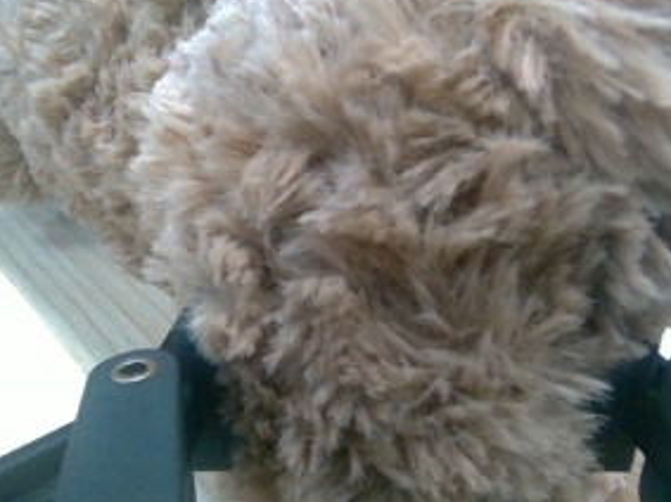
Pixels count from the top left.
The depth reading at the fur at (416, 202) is 2.5 inches.
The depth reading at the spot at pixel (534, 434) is 2.6 inches.
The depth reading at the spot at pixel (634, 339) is 2.7 inches.
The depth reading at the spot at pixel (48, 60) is 5.8 inches.
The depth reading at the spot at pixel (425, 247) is 2.5 inches.
